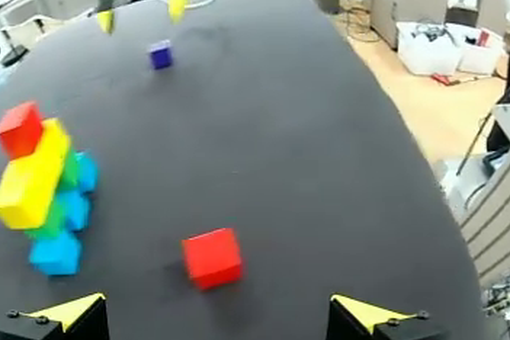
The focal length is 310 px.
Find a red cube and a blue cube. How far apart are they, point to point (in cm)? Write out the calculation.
Red cube: pixel (212, 253), depth ≈ 20.5 cm
Blue cube: pixel (54, 255), depth ≈ 22.3 cm
Gap in the image plane ≈ 13.1 cm
Depth gap = 22.3 - 20.5 = 1.8 cm
Total distance = √(gap in the image plane² + depth gap²) = √(13.1² + 1.8²) = 13.2 cm
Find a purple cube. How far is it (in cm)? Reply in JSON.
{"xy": [162, 57], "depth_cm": 39.8}
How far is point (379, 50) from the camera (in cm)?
166.6
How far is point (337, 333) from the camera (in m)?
0.096
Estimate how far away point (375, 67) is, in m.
1.558
